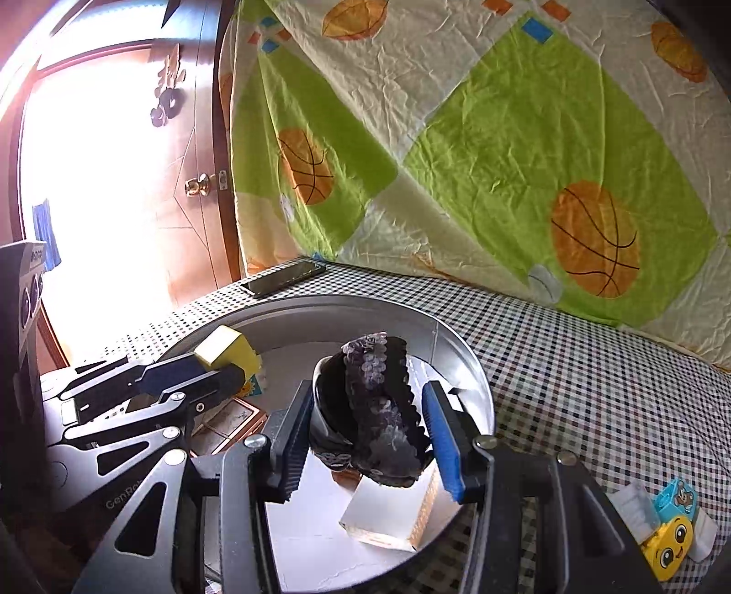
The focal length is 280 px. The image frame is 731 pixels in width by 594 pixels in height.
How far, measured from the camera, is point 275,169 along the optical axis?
525mm

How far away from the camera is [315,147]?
452mm

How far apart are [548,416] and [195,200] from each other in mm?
944

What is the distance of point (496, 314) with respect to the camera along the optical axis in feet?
1.232

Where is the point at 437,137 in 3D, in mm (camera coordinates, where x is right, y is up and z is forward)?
(99, 255, 338)

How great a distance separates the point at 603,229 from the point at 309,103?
536 mm

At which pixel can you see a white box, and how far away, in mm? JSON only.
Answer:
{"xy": [389, 516], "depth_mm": 121}

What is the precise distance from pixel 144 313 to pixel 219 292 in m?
1.295

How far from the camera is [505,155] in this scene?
0.302m

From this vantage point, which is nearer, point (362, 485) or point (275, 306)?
point (362, 485)

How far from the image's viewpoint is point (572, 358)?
0.276 metres

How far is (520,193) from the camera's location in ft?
1.041

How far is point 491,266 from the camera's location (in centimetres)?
41.2

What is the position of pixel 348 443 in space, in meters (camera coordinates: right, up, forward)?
(-0.007, -0.046, 0.093)

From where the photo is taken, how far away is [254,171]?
55.0cm

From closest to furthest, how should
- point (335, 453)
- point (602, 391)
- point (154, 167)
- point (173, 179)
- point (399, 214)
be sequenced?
1. point (335, 453)
2. point (602, 391)
3. point (399, 214)
4. point (173, 179)
5. point (154, 167)

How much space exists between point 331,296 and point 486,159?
28.0cm

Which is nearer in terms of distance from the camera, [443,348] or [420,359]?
[443,348]

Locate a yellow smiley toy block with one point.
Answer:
(669,543)
